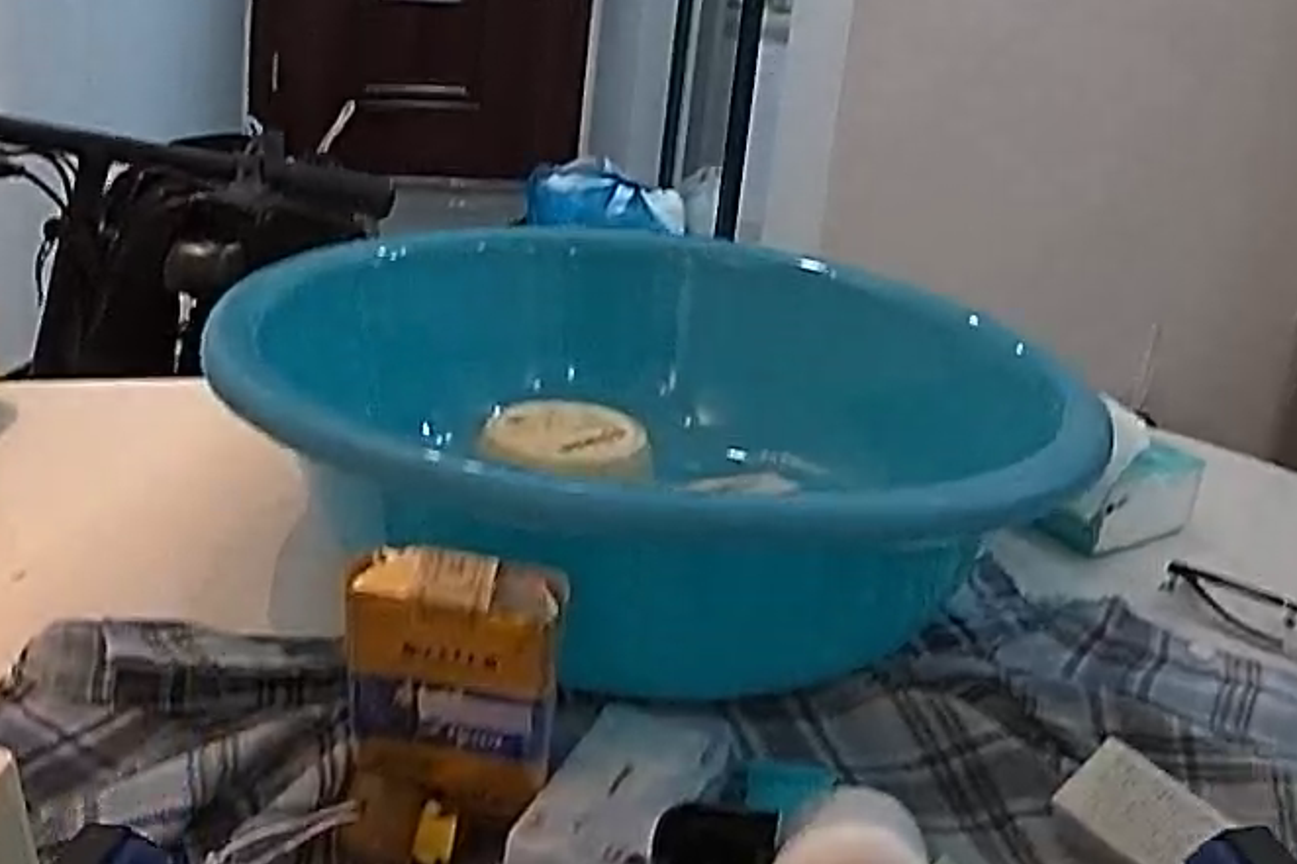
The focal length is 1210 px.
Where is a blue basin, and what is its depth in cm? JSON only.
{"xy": [913, 424], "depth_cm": 54.4}
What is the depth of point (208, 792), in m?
0.31
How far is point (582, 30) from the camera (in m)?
4.04
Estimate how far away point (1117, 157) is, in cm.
176.2
